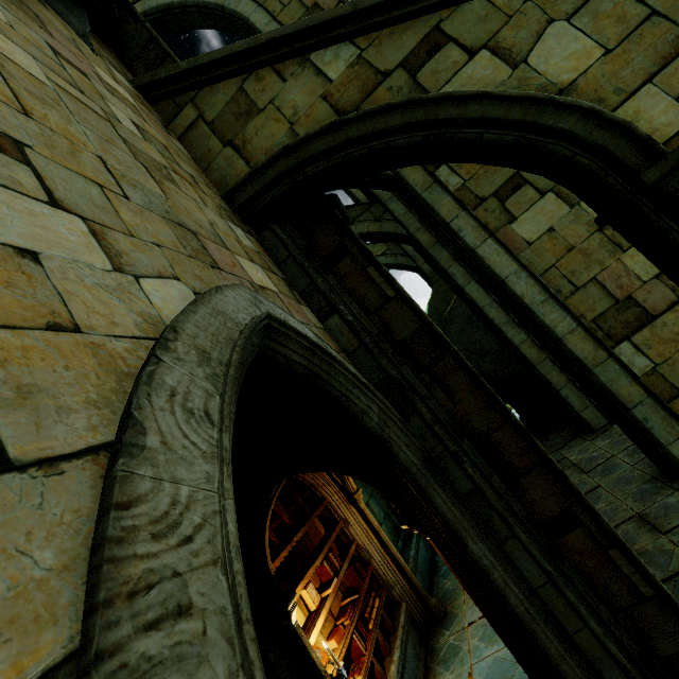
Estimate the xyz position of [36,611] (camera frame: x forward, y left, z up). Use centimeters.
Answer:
(60, 54, -48)

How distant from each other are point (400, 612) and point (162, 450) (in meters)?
8.60

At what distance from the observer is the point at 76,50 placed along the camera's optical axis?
3.72 meters

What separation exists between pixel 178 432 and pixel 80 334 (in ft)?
1.50

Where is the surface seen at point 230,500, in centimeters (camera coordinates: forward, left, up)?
(99, 32, -47)

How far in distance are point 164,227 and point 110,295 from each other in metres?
1.12

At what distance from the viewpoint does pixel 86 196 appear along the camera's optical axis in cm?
173

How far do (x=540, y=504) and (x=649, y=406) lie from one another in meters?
4.86

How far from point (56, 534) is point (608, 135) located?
15.8ft

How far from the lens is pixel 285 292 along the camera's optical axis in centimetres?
381

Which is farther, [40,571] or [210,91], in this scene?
[210,91]

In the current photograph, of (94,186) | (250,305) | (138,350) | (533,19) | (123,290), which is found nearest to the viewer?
(138,350)

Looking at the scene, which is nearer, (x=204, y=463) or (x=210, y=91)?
(x=204, y=463)

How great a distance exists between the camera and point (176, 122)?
494 cm

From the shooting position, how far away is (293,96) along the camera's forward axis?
174 inches

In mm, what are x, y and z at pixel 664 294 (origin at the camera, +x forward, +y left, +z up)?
(6605, -6327, 877)

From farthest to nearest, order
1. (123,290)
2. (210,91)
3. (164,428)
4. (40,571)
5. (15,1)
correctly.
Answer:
(210,91), (15,1), (123,290), (164,428), (40,571)

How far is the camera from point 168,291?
1.74 metres

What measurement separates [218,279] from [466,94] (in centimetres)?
344

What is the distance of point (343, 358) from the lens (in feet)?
11.7

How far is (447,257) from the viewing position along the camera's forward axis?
467 inches

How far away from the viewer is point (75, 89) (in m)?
2.77

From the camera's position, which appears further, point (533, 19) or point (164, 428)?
point (533, 19)
